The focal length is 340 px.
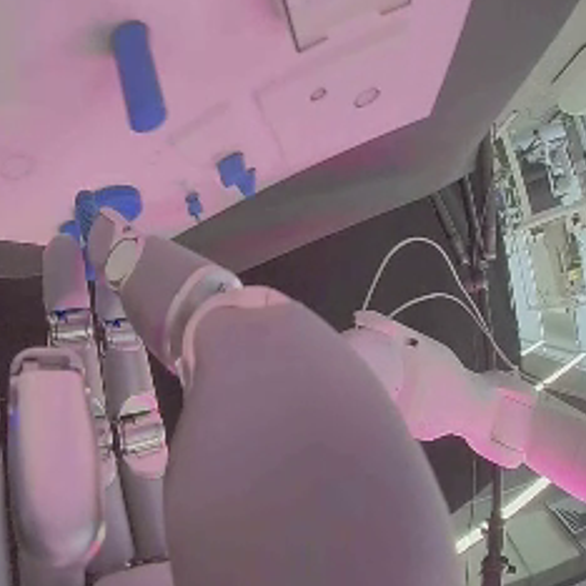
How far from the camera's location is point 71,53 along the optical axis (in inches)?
4.95

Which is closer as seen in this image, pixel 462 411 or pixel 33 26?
pixel 33 26

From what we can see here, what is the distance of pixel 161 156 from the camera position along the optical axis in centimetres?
24.3

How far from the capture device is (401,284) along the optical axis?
797mm

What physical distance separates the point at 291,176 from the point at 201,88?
0.209 meters

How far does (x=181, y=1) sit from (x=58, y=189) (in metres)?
0.154

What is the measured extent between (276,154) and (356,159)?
0.142m

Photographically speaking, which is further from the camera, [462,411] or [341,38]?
[462,411]

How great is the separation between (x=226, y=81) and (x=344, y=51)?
7.9 cm

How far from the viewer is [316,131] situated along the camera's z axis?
0.306 meters

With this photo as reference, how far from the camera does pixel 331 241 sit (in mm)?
810

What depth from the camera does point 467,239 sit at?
2.663 feet

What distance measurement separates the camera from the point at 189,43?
6.34 inches

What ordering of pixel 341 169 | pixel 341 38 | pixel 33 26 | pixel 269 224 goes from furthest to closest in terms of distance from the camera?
1. pixel 269 224
2. pixel 341 169
3. pixel 341 38
4. pixel 33 26

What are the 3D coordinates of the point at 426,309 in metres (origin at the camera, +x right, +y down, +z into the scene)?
(0.321, 0.023, 0.799)

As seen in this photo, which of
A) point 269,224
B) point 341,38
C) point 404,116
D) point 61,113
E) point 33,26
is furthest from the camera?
point 269,224

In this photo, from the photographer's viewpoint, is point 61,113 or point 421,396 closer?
point 61,113

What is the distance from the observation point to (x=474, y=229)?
31.14 inches

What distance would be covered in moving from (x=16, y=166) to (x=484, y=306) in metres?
0.857

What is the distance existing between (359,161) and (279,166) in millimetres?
133

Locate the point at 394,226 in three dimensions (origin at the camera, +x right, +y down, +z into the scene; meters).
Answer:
(0.238, -0.125, 0.793)

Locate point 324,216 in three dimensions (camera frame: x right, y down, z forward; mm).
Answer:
(59, -112, 631)

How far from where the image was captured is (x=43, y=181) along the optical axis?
0.193 metres
